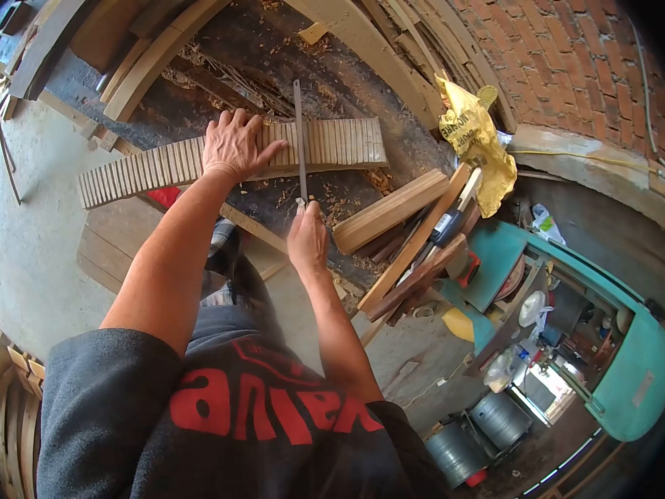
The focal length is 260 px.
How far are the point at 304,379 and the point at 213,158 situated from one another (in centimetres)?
33.1

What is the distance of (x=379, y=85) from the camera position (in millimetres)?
447

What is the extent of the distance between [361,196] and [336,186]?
6.0cm

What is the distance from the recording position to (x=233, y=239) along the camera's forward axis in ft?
2.05

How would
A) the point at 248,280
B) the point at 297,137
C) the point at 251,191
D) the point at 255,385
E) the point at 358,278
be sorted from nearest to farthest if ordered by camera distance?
the point at 255,385 < the point at 297,137 < the point at 251,191 < the point at 358,278 < the point at 248,280

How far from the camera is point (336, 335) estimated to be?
398 mm

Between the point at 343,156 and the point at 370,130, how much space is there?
0.08m

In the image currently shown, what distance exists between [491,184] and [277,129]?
1256mm

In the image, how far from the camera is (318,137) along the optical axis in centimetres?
41.5

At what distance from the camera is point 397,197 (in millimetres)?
530

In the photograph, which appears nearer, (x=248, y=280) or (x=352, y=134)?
(x=352, y=134)

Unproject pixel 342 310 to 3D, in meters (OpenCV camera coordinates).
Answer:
(0.017, 0.101, 0.418)

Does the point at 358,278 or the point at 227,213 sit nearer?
the point at 227,213

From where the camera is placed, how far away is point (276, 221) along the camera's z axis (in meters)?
0.49

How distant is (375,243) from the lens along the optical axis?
1.805 feet

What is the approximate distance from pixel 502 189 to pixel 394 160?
41.18 inches

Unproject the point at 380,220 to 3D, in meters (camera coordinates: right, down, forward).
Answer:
(0.096, -0.058, 0.509)

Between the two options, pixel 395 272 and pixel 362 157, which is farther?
pixel 395 272

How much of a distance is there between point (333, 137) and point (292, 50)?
0.19 metres

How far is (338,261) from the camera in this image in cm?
57.6

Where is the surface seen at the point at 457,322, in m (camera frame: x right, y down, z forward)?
(1.231, 0.703, 2.215)

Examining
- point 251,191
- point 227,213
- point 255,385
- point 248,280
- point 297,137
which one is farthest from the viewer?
point 248,280

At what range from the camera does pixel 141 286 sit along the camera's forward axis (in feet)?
0.48
